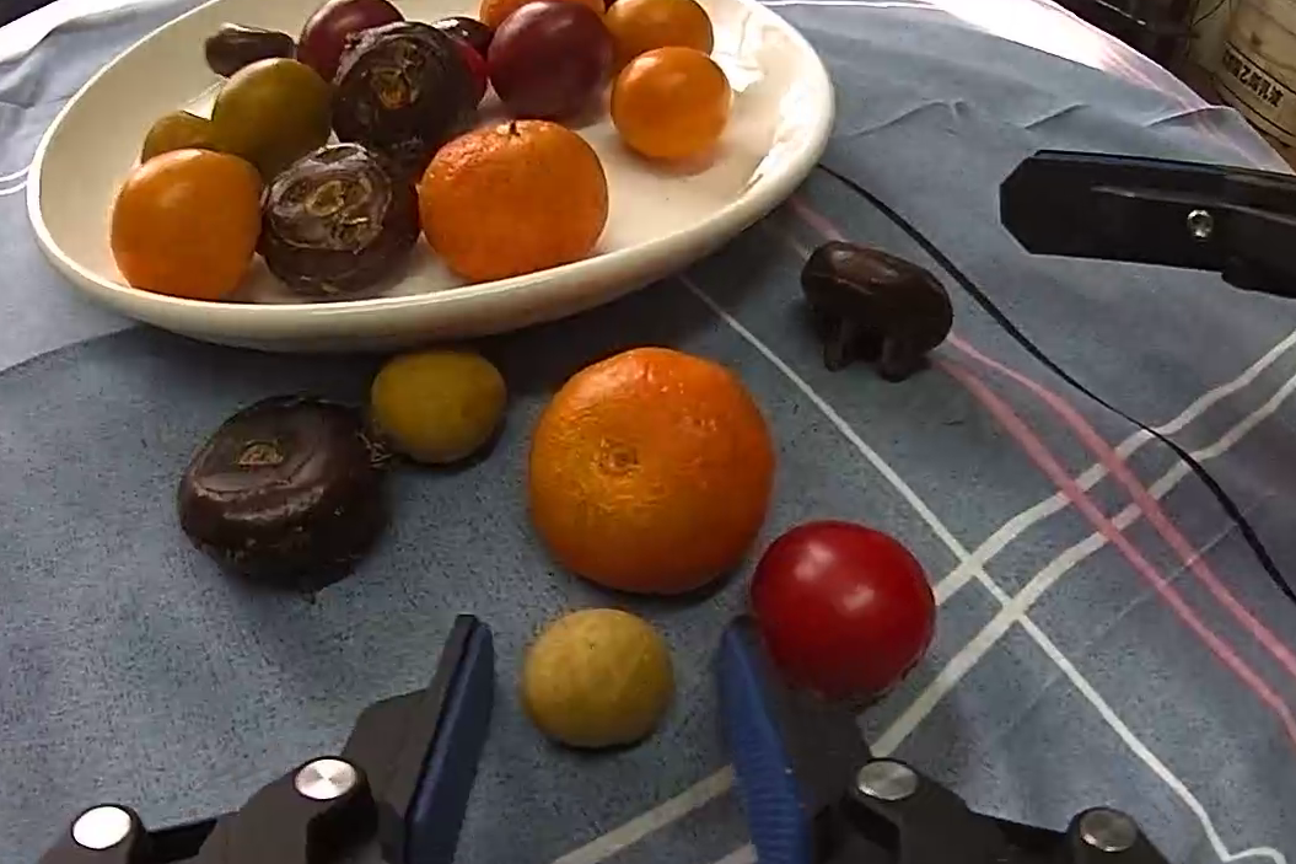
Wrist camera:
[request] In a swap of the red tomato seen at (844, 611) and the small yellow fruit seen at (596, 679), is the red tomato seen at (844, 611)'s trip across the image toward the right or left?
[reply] Left.
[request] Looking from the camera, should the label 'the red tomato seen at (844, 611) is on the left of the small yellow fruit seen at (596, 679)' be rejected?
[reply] Yes.
